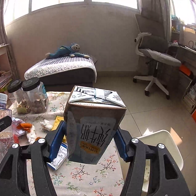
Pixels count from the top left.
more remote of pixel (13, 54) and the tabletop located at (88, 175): Pixel (13, 54).
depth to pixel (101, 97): 9 centimeters.
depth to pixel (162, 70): 122 centimeters.
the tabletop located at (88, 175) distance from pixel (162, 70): 162 centimeters.
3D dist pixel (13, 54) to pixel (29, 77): 87 centimeters.
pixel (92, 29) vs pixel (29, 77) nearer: Pixel (29, 77).
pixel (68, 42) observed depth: 101 centimeters.
